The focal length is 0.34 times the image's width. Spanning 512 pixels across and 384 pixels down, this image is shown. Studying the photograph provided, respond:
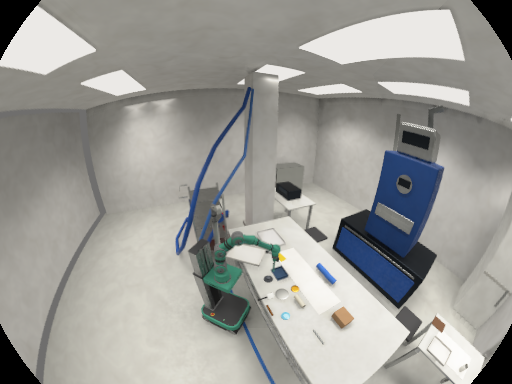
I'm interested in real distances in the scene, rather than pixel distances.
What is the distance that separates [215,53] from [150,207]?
4.682m

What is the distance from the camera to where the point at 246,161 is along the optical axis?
3.384 meters

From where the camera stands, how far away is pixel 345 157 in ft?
16.357

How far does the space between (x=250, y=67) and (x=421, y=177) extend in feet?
10.219

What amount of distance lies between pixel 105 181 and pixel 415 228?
713.8 cm

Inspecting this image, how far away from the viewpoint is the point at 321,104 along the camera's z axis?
5449mm

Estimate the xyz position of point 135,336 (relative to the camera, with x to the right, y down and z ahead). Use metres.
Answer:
(-1.650, 1.979, 1.363)

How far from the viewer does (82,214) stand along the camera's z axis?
3.088m

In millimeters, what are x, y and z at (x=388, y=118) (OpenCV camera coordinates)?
(3393, -1882, 3252)

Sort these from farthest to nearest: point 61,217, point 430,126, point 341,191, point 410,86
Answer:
point 341,191 → point 61,217 → point 410,86 → point 430,126

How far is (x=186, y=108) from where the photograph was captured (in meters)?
4.131

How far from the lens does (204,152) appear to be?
481.9 centimetres

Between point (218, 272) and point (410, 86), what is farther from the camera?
point (410, 86)

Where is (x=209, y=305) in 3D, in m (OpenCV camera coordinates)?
(-0.576, 1.405, 1.778)

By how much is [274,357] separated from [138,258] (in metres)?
3.017

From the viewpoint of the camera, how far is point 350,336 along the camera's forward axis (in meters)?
1.012

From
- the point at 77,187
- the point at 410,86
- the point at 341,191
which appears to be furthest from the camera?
the point at 341,191

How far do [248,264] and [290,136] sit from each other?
4.792 meters

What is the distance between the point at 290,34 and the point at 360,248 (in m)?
3.227

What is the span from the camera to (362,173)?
4454 mm

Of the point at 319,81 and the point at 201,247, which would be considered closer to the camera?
the point at 201,247

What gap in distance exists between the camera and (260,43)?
1.496 metres

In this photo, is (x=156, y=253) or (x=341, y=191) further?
(x=341, y=191)
